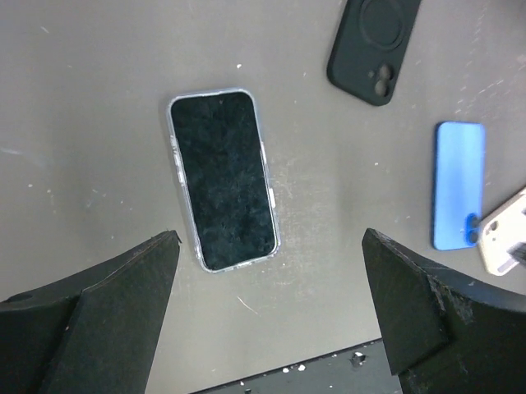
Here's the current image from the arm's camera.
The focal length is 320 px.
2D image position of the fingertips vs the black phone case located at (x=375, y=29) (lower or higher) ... lower
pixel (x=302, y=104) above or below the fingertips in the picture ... above
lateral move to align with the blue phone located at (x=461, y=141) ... 22cm to the right
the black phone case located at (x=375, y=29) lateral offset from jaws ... 10cm to the right
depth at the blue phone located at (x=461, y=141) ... 36cm
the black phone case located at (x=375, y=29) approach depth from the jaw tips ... 24cm
